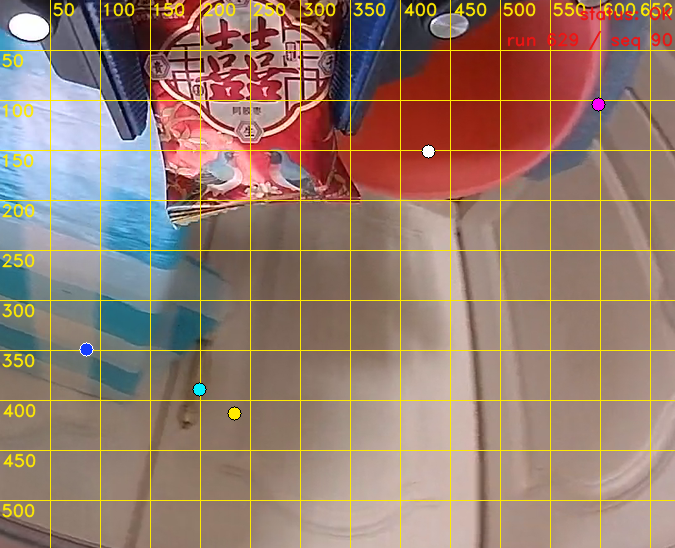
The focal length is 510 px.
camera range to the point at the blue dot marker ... 40 centimetres
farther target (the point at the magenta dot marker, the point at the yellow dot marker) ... The point at the yellow dot marker
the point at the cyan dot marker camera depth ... 54 centimetres
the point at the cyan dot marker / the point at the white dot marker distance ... 36 centimetres
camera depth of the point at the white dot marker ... 36 centimetres
